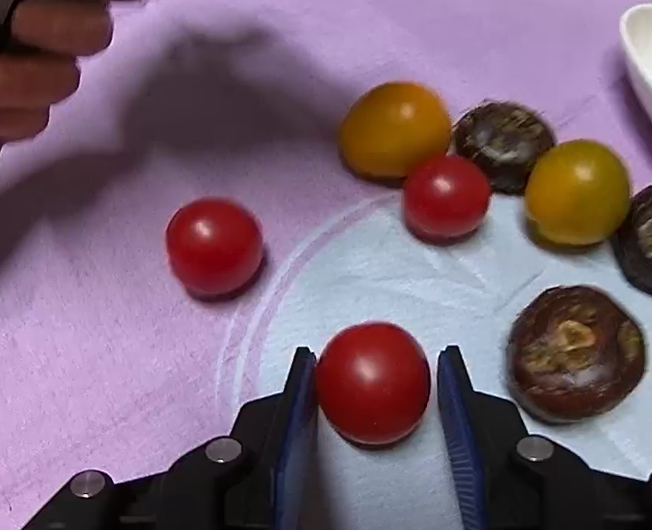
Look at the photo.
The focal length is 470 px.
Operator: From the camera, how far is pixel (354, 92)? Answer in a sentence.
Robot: The depth is 201 millimeters.
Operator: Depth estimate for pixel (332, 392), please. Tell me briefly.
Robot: Looks like 110 millimeters.
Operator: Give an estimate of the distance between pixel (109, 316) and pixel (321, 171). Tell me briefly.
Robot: 93 millimeters or so.
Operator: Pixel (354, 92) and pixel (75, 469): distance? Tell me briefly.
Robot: 183 millimeters or so.
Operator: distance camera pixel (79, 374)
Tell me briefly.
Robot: Depth: 129 millimeters.
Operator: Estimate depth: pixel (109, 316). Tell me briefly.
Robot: Looks like 141 millimeters.
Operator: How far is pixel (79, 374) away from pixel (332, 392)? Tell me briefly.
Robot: roughly 81 millimeters
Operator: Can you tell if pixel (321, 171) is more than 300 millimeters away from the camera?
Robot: no
